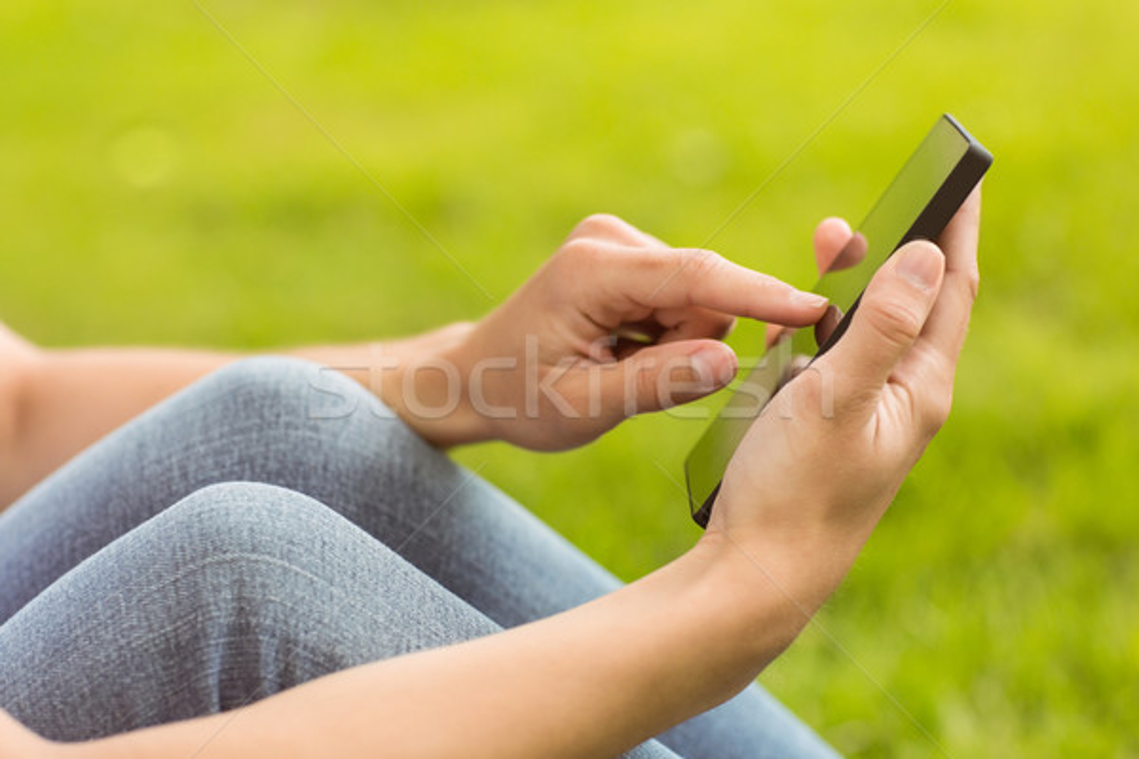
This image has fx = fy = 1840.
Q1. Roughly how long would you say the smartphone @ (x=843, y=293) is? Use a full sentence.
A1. The maximum extent of the smartphone @ (x=843, y=293) is roughly 14.0cm.

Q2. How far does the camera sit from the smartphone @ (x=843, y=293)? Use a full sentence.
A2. Along the camera's viewing axis, the smartphone @ (x=843, y=293) is 56.3cm out.

